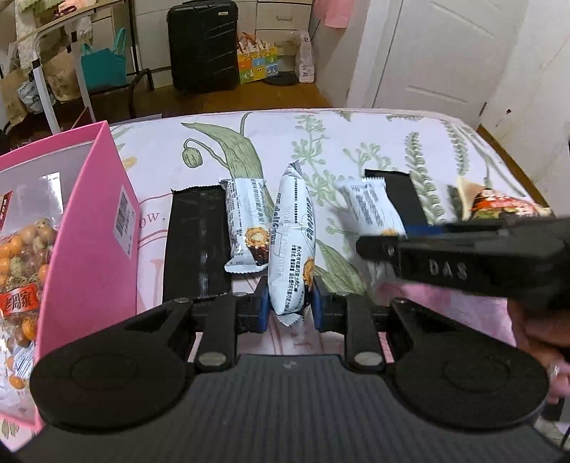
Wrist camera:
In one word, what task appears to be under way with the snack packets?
Sorting
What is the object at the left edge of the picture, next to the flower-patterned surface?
A pink box with a clear window
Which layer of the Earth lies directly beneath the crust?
The mantle lies directly beneath the Earth's crust.
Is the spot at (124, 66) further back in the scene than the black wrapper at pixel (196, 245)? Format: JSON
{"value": true}
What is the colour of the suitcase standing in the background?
The suitcase is black.
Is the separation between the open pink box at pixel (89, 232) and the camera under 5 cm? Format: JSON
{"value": false}
